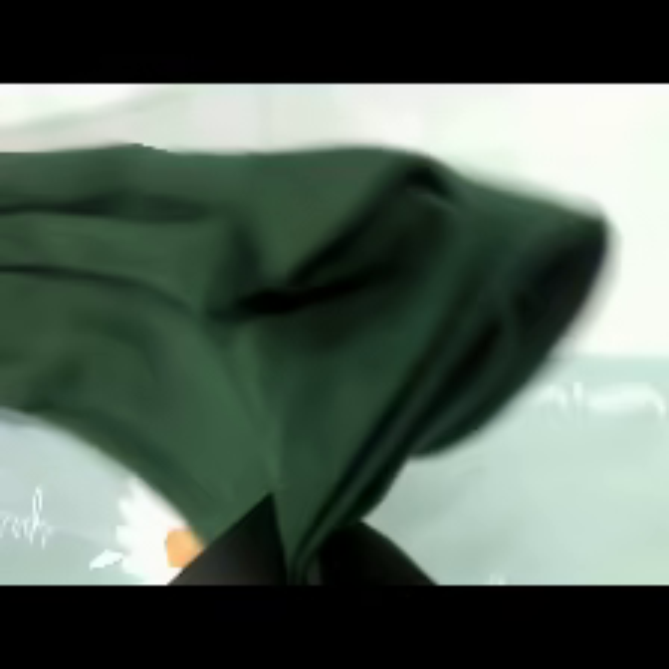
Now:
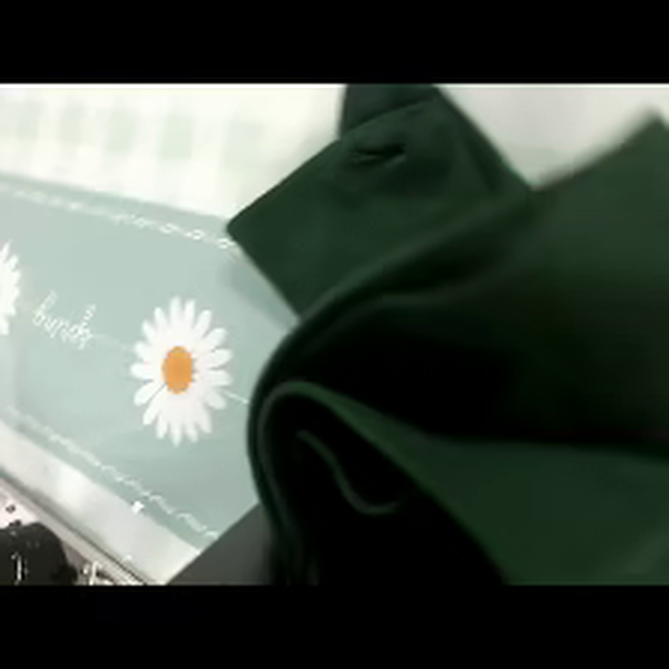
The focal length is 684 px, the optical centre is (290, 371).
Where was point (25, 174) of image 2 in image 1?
out of view
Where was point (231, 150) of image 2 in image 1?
out of view
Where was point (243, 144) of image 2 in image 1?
out of view
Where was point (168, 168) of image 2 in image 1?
out of view
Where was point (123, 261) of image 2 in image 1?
out of view
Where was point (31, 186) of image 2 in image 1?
out of view
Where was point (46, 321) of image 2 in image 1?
out of view
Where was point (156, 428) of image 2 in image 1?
out of view
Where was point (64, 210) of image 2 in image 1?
out of view
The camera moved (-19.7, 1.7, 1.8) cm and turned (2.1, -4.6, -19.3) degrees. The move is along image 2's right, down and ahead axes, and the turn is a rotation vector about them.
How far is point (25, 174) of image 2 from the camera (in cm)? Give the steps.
Same point in image 1: out of view, so can't triangulate
Estimated depth ≈ 73.9 cm
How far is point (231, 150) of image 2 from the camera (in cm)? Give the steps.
Same point in image 1: out of view, so can't triangulate
Estimated depth ≈ 55.4 cm
